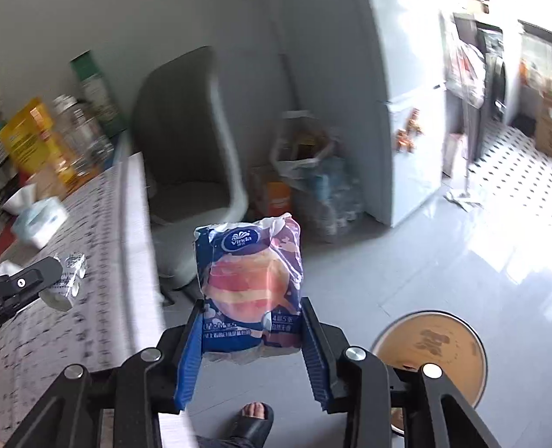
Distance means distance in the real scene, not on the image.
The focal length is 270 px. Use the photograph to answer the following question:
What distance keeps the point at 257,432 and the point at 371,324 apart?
526 millimetres

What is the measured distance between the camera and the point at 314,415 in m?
0.667

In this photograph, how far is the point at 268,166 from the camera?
122.4 cm

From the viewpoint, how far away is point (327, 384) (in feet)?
0.216

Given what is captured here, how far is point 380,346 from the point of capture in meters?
0.425

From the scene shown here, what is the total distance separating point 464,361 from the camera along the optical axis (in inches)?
15.12

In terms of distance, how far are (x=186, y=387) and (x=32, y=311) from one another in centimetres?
34.6

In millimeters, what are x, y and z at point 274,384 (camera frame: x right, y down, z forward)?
(5, 533, 777)

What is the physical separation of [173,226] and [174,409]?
79.6 centimetres

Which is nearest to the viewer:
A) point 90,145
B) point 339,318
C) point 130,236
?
point 130,236

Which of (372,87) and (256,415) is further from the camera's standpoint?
(372,87)

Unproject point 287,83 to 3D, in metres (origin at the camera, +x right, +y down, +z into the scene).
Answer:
(0.065, -0.650, 1.109)

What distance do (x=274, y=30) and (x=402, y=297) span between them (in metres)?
1.216

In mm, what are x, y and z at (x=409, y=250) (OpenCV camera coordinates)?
(573, 105, 1031)

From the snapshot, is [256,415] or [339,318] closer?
[256,415]

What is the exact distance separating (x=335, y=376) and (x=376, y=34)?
86.2cm

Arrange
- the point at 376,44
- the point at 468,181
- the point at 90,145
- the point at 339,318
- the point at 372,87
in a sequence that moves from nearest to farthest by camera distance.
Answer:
the point at 90,145 < the point at 376,44 < the point at 372,87 < the point at 339,318 < the point at 468,181

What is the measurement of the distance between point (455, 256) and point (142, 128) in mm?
1364

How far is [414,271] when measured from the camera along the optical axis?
95.5 centimetres

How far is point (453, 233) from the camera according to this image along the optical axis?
3.364 feet

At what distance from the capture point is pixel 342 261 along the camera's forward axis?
1080 millimetres

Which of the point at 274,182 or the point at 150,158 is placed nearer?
the point at 150,158

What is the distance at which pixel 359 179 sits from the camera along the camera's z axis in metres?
1.121
